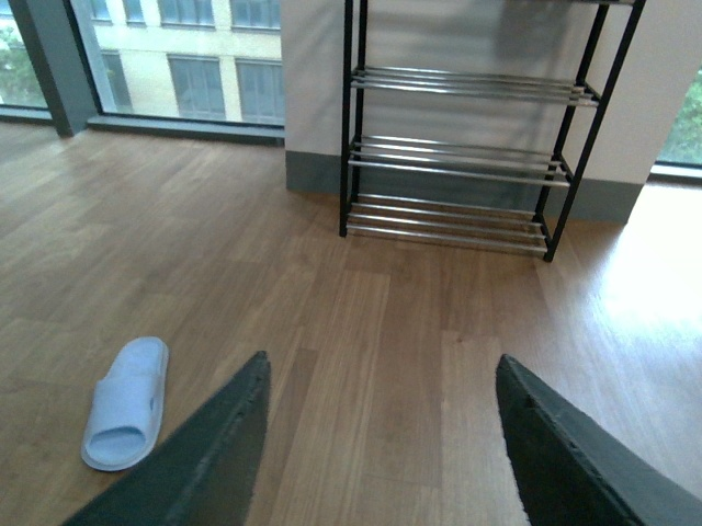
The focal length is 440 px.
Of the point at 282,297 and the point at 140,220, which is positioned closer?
the point at 282,297

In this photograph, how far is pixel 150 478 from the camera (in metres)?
0.06

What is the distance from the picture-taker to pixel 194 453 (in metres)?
0.07

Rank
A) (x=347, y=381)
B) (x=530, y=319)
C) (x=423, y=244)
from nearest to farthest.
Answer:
(x=347, y=381) → (x=530, y=319) → (x=423, y=244)

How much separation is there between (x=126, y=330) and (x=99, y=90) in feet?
4.16

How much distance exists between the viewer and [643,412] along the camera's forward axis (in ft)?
2.24

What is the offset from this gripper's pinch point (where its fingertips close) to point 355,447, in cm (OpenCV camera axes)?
(-0.1, 23.3, 51.9)

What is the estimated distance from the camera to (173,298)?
0.87m

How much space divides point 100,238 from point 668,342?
48.50 inches

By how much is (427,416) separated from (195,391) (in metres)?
0.36

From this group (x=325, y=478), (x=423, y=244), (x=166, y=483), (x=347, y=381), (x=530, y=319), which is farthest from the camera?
(x=423, y=244)

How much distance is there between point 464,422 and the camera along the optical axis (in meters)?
0.66

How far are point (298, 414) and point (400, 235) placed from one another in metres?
0.57

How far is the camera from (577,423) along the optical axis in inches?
2.90

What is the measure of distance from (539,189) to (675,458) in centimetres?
75.6

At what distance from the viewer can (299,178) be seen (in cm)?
129.0

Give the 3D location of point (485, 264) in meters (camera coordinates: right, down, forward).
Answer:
(0.315, -0.009, 1.026)

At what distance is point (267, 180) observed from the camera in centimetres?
136.0

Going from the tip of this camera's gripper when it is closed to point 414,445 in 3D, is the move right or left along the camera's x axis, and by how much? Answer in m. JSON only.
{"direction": "right", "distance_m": 0.083}

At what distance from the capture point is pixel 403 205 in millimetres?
1235

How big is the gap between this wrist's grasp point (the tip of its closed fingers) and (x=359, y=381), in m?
0.64

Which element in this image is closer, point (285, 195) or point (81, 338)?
point (81, 338)

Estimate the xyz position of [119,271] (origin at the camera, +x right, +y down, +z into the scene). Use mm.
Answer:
(-496, 6, 927)

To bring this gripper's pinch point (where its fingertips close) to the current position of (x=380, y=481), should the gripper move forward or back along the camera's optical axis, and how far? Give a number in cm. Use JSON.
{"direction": "forward", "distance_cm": 48.1}

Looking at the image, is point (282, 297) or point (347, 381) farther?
point (282, 297)

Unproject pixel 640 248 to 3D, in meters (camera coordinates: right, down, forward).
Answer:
(0.751, -0.053, 1.126)

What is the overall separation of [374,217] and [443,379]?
1.795ft
